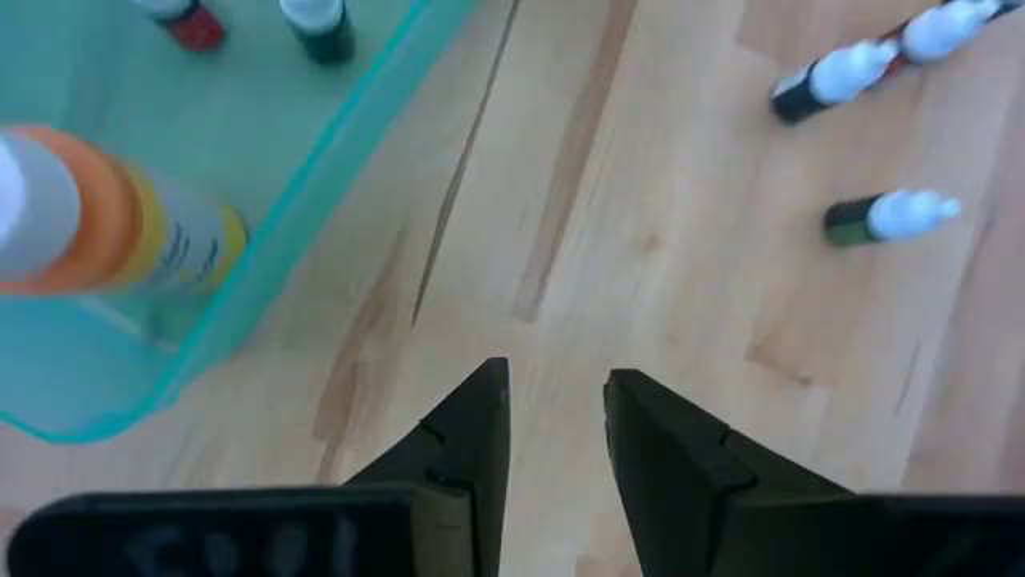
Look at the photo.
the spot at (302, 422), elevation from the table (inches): 0.0
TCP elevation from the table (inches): 3.5
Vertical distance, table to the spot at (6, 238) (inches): 3.7
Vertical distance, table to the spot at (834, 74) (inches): 1.3
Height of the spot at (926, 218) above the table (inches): 1.6
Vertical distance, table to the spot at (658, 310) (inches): 0.0
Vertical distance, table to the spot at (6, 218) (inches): 3.8
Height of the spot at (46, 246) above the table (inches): 3.5
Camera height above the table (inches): 7.7
